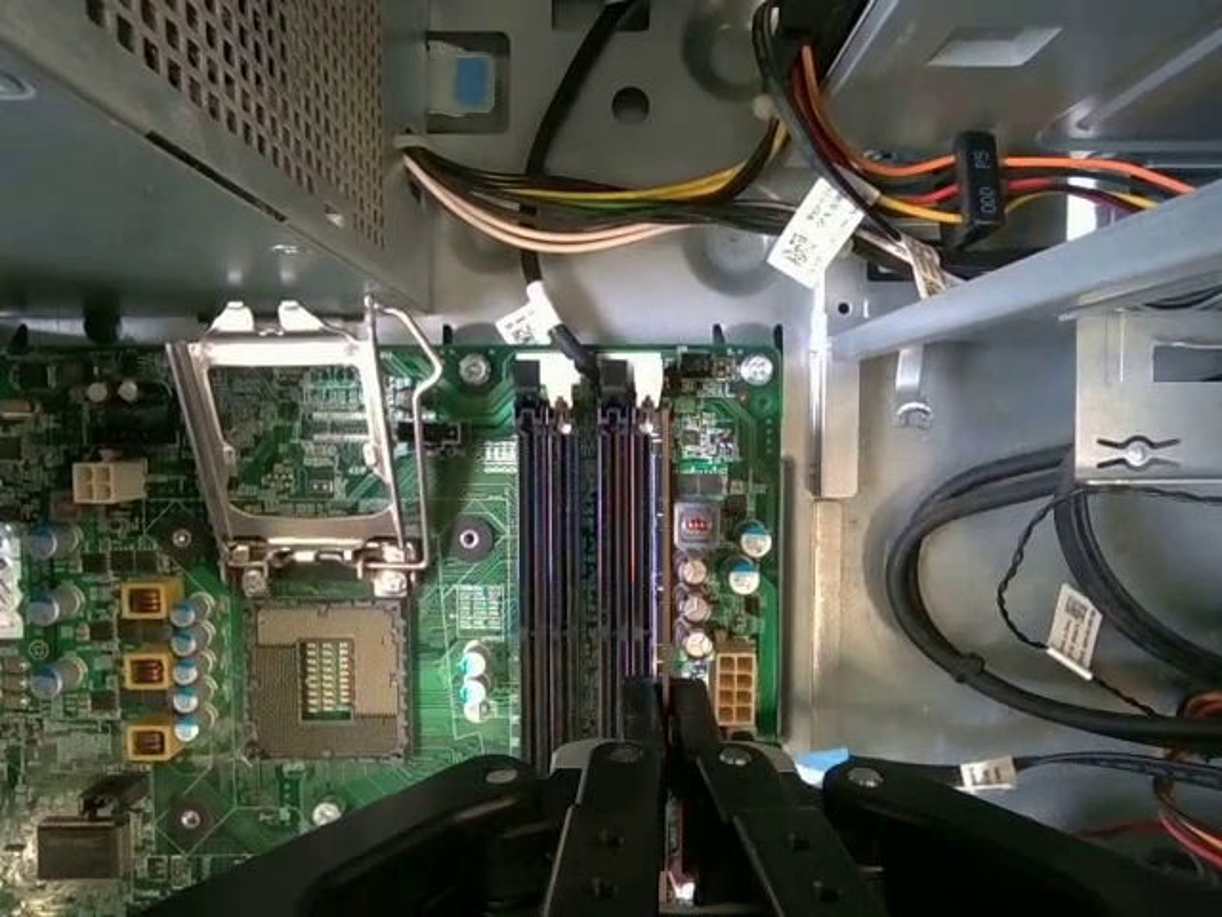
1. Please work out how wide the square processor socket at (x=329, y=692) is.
approximately 3.9 cm
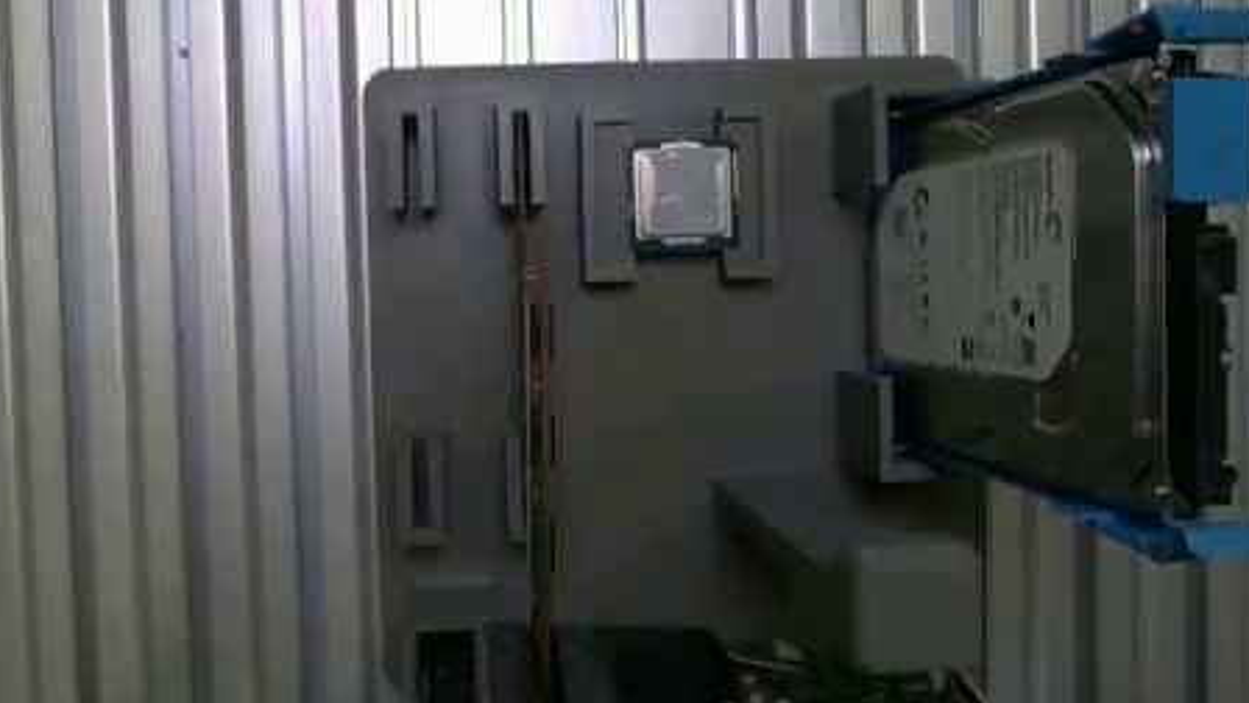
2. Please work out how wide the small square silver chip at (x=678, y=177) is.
approximately 3.3 cm
